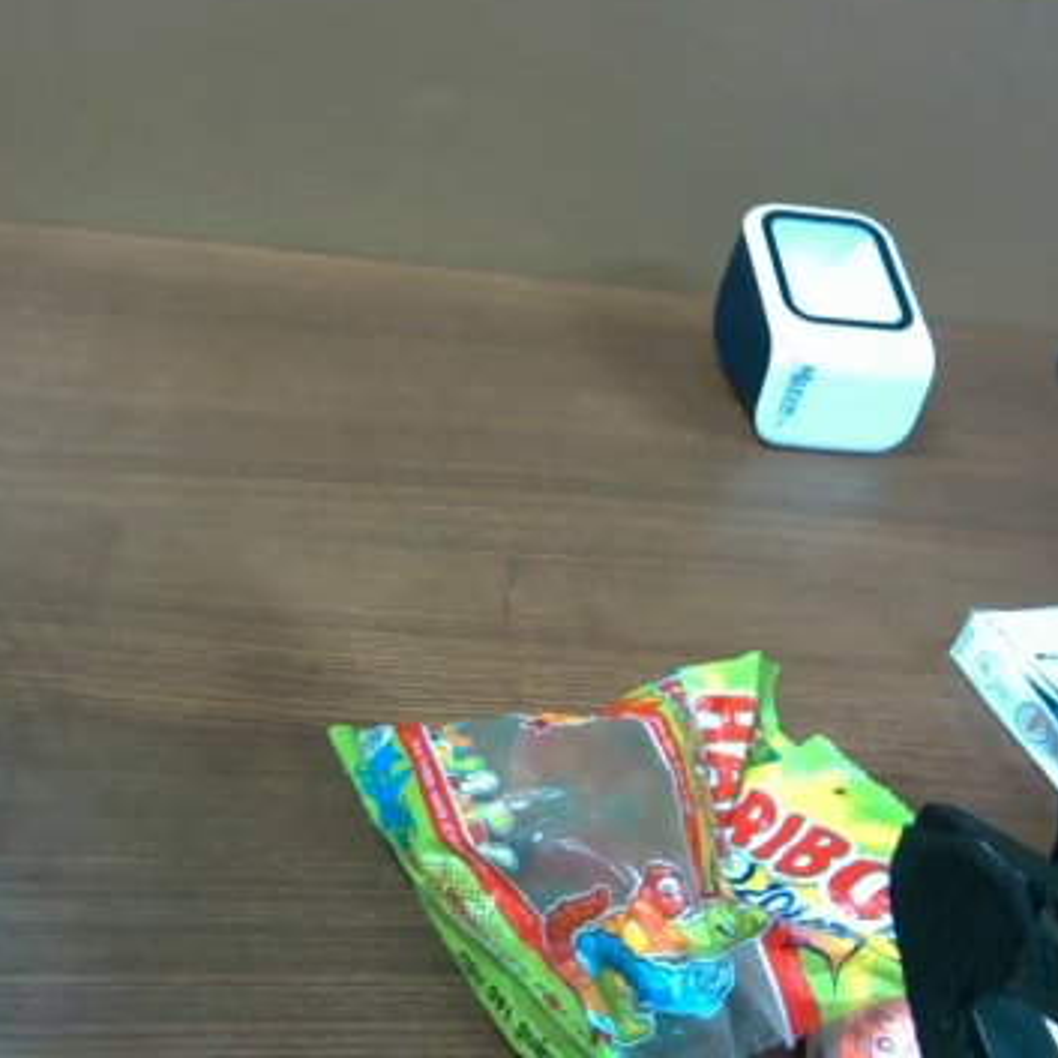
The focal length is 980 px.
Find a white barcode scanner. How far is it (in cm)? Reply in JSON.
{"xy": [828, 358], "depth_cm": 48.4}
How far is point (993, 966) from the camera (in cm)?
7.7
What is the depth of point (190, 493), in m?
0.431
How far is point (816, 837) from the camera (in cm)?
29.3
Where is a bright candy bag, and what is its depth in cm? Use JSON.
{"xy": [642, 849], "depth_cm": 26.9}
